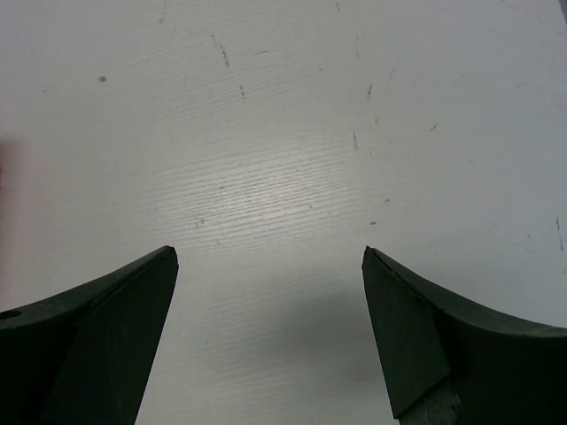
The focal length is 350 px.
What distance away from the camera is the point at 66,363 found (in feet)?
0.241

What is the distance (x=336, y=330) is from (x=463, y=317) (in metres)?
0.213

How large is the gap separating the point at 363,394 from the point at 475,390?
0.234 metres

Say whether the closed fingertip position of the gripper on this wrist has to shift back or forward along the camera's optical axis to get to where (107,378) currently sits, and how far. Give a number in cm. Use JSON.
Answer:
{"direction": "back", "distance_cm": 5.8}

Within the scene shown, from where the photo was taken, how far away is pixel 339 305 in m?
0.278

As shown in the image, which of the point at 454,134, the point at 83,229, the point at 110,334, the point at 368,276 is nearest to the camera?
the point at 110,334

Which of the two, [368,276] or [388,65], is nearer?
[368,276]

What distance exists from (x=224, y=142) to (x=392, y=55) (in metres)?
0.159

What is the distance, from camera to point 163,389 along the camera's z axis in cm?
28.5

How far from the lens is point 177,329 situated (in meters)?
0.288

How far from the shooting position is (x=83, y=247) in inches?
11.78

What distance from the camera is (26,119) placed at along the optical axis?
1.022 feet

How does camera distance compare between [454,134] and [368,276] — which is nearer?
[368,276]

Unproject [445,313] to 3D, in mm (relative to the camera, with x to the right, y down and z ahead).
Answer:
(37, 22, 79)

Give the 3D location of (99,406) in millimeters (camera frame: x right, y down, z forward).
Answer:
(-47, 48, 88)

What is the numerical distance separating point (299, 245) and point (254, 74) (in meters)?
0.151

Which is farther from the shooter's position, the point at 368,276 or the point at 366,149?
the point at 366,149

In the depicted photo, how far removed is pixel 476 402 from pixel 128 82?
1.100 ft

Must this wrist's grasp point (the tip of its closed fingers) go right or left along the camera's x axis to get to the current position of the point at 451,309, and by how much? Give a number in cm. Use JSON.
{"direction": "right", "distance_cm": 4.6}

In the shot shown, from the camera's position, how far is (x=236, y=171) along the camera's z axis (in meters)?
0.293

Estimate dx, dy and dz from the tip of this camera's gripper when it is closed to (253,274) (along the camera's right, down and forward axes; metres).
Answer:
(-0.018, 0.030, 0.136)

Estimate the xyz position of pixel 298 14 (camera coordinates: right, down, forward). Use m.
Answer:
(0.012, -0.176, 0.298)

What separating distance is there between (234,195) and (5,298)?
0.730 feet

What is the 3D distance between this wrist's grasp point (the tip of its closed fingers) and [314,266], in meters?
0.138

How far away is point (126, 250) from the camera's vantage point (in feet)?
0.971

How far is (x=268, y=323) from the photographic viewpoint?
0.282m

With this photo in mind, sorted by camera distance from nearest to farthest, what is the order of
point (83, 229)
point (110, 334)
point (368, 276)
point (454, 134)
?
point (110, 334), point (368, 276), point (454, 134), point (83, 229)
